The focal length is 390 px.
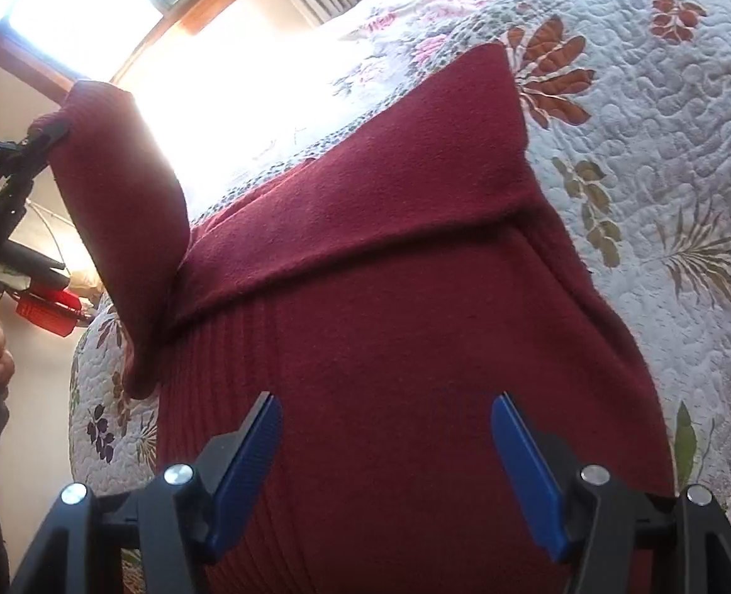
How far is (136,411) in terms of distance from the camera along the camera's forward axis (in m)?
0.44

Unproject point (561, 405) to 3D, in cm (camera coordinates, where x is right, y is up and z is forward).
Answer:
(10.9, -6.0, 19.0)

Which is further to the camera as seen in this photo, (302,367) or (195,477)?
(302,367)

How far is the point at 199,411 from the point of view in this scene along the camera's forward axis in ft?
1.03

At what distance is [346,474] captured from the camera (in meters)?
0.23

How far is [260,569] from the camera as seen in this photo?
24.4 centimetres

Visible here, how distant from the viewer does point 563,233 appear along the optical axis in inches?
8.88

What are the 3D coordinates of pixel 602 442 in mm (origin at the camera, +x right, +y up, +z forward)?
(130, -80, 174)

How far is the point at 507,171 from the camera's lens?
236mm

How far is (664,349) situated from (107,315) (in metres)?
0.71

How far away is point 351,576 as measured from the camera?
206mm

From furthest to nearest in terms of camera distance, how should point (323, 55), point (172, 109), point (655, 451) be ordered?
point (172, 109) > point (323, 55) > point (655, 451)

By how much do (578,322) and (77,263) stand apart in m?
2.90

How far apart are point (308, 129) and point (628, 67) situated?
0.71 metres

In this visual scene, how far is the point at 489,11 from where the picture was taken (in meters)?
0.35

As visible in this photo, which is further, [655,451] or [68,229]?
[68,229]

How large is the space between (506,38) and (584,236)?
0.23 metres

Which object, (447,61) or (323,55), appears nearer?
(447,61)

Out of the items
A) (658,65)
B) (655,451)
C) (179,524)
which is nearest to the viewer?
(179,524)

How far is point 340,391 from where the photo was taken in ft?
0.81

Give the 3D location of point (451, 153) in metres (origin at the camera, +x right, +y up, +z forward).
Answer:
(0.060, 0.102, 0.257)

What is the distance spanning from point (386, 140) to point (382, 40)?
73.5cm

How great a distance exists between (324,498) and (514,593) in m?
0.14
